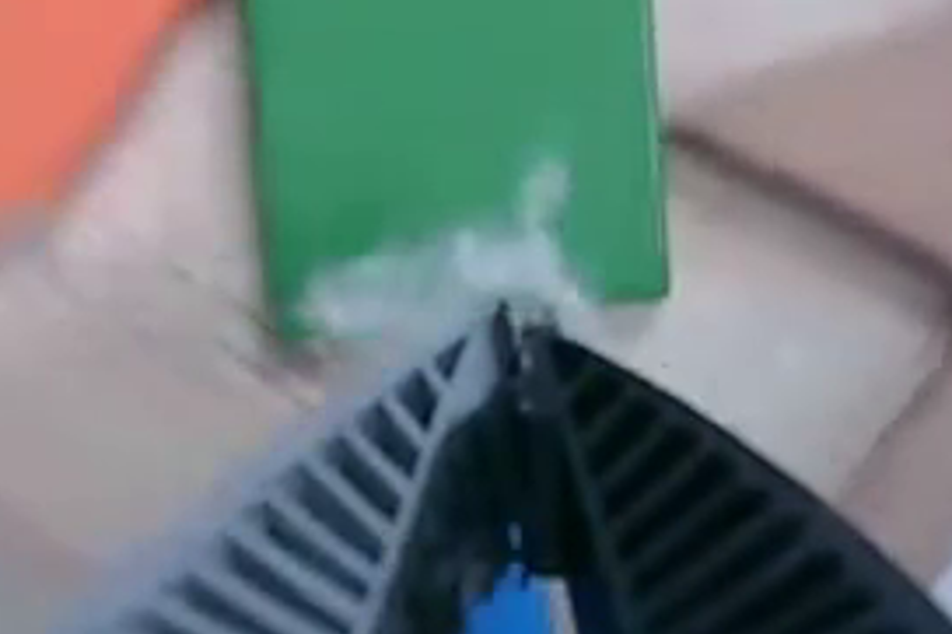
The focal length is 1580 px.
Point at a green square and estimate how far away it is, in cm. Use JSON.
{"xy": [453, 54], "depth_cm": 14.3}
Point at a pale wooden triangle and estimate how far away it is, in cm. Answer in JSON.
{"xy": [943, 131], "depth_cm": 14.5}
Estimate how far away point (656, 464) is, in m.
0.110
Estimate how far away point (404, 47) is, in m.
0.143
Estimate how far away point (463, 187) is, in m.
0.143
